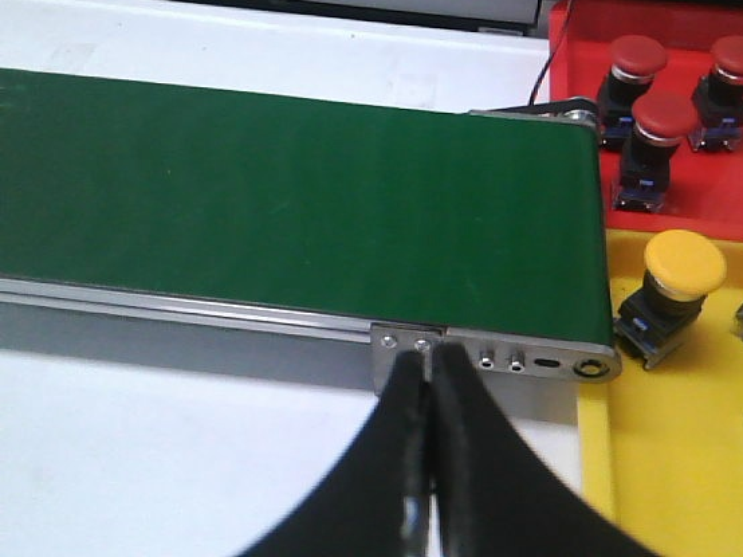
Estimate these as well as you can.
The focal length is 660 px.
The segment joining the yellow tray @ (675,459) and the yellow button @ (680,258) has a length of 10.2 cm.
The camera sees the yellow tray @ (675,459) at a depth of 33.0 cm.
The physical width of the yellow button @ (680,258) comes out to 3.5 cm.
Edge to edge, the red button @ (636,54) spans 3.5 cm.
